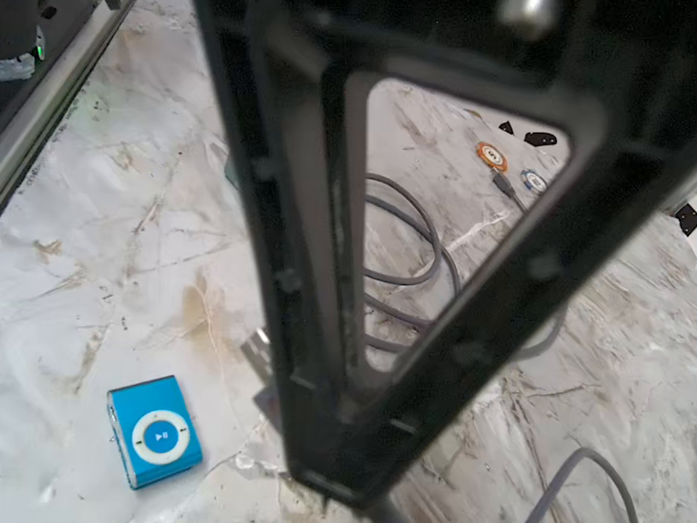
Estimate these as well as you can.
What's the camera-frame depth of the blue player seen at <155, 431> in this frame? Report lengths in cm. approximately 21.8 cm
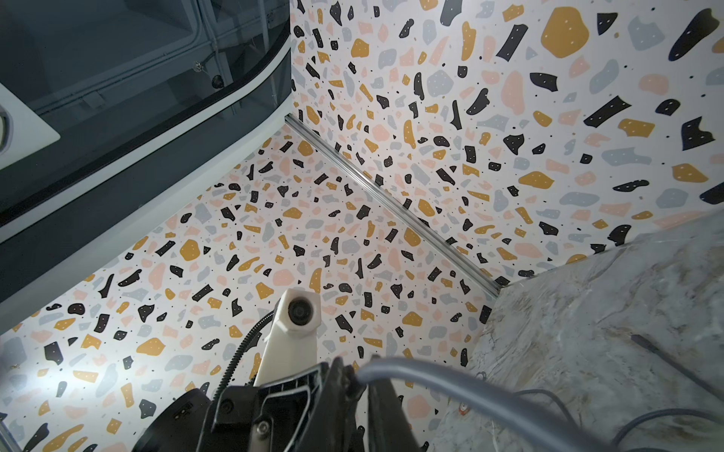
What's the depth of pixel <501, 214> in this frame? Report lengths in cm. approximately 65.5 cm
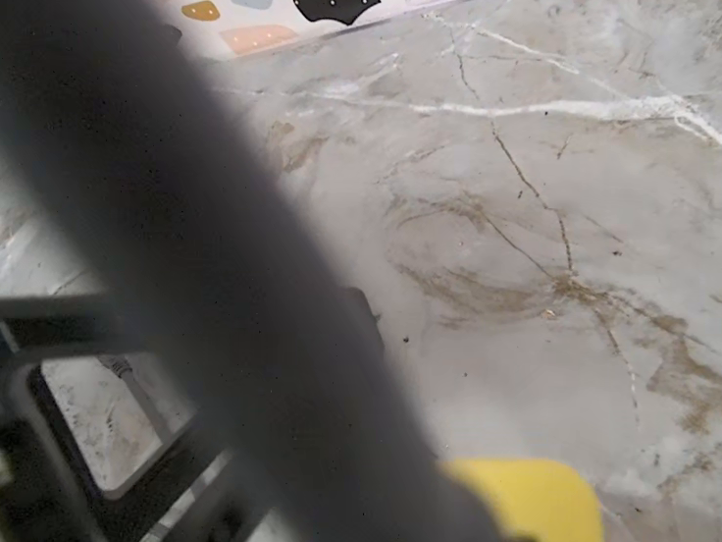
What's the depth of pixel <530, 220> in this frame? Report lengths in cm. approximately 29.8 cm
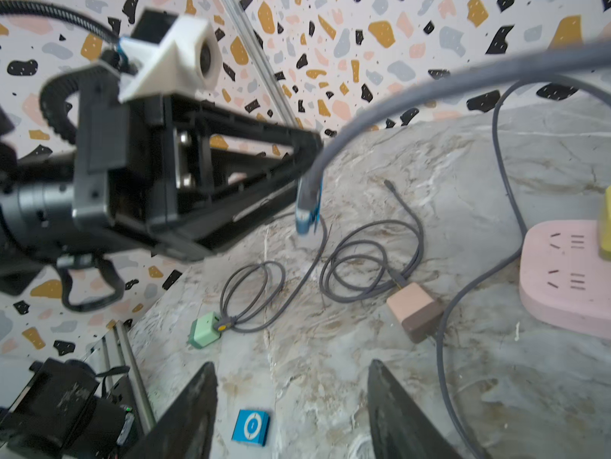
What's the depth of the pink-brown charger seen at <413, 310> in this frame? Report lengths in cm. approximately 27.0 cm
